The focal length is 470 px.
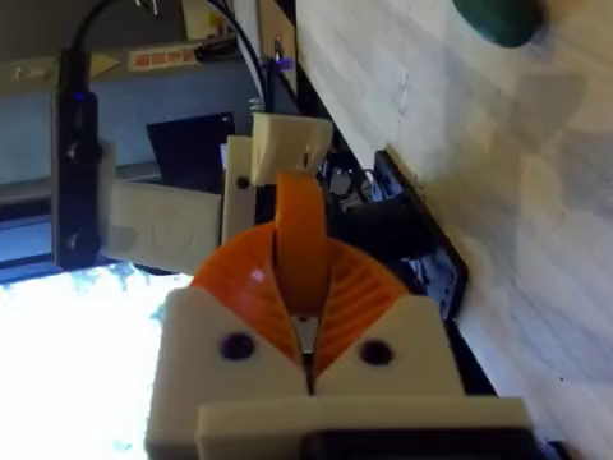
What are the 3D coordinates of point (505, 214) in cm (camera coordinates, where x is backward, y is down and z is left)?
(-32.8, -1.1, -13.9)

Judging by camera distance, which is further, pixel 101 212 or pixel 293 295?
pixel 101 212

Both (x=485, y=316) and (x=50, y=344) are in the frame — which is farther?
(x=50, y=344)

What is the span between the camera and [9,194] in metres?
3.036

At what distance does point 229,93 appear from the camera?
3007 millimetres

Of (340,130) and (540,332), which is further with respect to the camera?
(340,130)

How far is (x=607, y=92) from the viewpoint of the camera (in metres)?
0.229

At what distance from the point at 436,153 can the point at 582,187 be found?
168 mm

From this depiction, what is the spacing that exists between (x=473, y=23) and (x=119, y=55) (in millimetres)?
3126

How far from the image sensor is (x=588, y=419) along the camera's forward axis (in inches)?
11.24

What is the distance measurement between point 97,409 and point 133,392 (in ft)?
0.715

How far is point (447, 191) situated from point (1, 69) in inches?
130.01

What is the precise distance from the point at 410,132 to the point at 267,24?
1457mm

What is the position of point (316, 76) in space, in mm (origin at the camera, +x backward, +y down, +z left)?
(-766, -254, -16)

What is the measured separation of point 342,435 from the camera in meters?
0.105

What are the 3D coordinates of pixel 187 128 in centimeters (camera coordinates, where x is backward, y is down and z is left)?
(-181.7, -39.8, 46.7)

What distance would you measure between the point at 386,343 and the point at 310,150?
15.3cm

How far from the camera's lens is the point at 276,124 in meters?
0.258

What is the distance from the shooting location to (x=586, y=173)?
251 millimetres

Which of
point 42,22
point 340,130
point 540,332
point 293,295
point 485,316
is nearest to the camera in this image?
point 293,295

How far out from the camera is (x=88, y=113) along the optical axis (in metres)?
0.314

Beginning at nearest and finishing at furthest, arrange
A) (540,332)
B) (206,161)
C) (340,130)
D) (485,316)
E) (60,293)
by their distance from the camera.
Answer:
(540,332), (485,316), (340,130), (206,161), (60,293)

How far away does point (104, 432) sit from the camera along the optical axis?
2.771 meters
